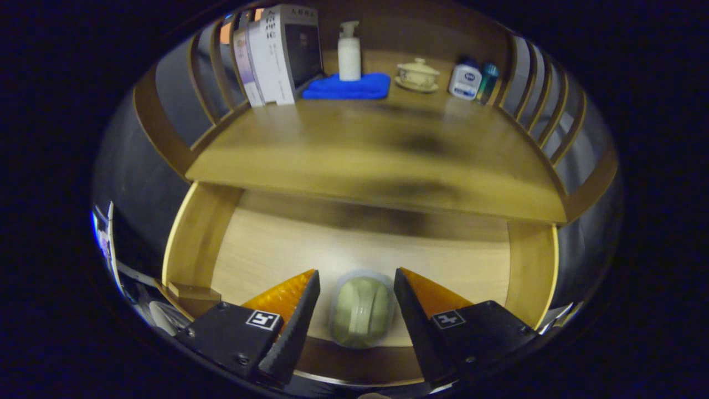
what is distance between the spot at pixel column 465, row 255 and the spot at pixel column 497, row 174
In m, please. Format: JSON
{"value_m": 0.141}

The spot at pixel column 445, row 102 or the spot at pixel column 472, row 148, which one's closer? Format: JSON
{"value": "spot at pixel column 472, row 148"}

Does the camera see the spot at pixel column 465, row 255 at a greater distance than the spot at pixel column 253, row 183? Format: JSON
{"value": true}

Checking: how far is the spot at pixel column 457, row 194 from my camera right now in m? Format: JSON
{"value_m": 0.133}

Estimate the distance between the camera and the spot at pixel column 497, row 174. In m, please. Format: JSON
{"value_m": 0.146}

